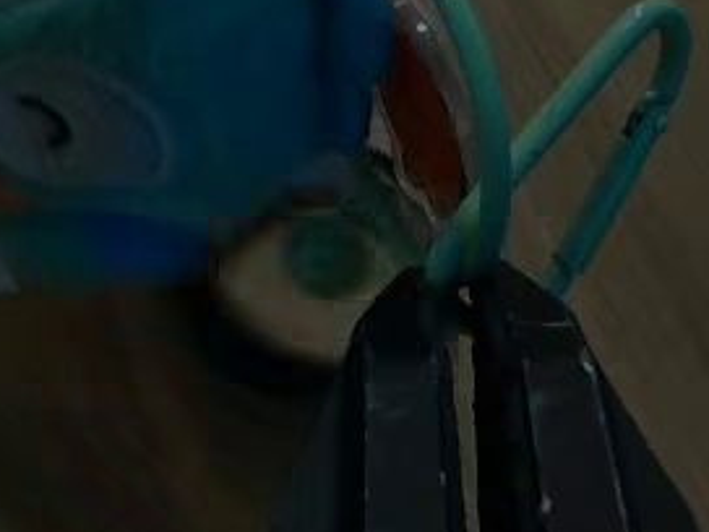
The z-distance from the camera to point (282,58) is 11 centimeters.
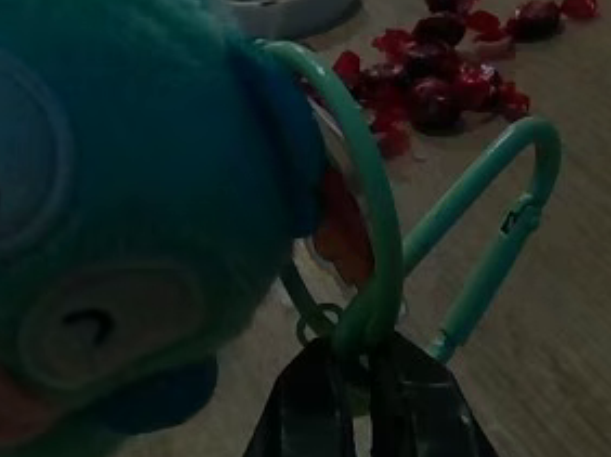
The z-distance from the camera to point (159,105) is 9 centimeters.
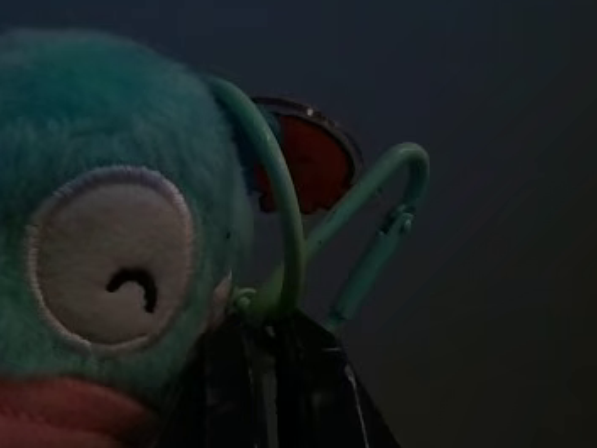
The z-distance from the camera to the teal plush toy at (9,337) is 9 centimeters.
